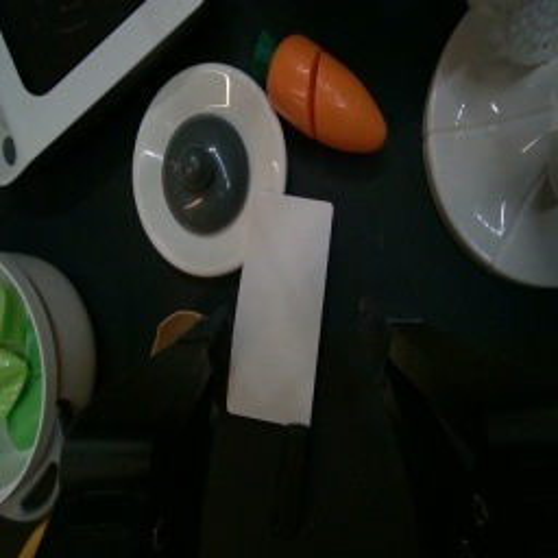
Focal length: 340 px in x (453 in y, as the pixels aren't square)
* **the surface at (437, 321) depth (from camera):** 21.2 cm
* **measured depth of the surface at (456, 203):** 20.2 cm
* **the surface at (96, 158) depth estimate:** 24.6 cm
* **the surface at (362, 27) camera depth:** 21.9 cm
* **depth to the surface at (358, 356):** 21.9 cm
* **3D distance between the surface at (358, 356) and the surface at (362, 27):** 15.9 cm
